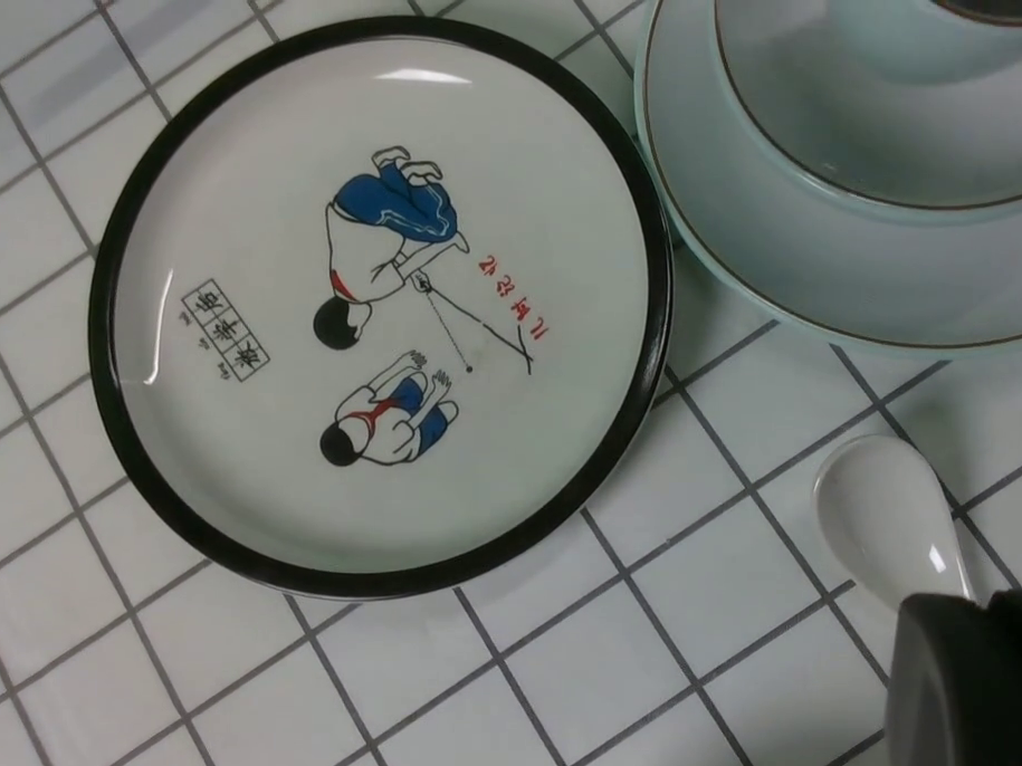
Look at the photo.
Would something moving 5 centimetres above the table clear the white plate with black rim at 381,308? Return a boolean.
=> true
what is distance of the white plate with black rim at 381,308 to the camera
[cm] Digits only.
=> 33.1
